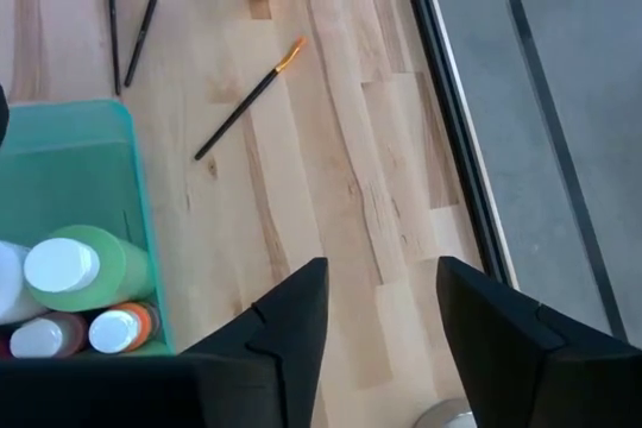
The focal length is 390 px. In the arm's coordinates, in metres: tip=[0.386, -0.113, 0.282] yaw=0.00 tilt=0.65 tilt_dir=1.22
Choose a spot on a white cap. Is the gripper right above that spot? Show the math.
White cap: pixel (62, 263)
Where the gripper would land: (290, 300)
Offset right in the picture: about -0.132 m
Offset up in the picture: about 0.012 m
Picture right, in the arm's axes = (cos(yaw), sin(yaw)) = (cos(0.00), sin(0.00)) = (1.000, 0.000)
Picture up, in the arm's axes = (-sin(yaw), cos(yaw)) = (0.000, 1.000)
Move = offset right * picture right + offset up * picture up = -0.132 * (1.000, 0.000) + 0.012 * (0.000, 1.000) = (-0.132, 0.012) m
Goal = tip + move = (0.386, -0.113) + (-0.132, 0.012) = (0.254, -0.101) m
Length of the move = sqrt((-0.132)^2 + 0.012^2) = 0.133 m
Lined up (within 0.02 m)? 0.133 >= 0.02, so no
